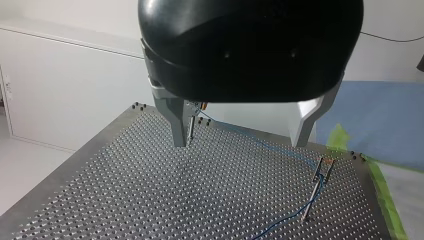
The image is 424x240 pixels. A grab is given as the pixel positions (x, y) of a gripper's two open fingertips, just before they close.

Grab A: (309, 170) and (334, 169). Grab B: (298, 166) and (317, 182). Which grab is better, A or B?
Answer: A

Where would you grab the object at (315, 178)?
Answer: [[315, 162], [335, 177]]

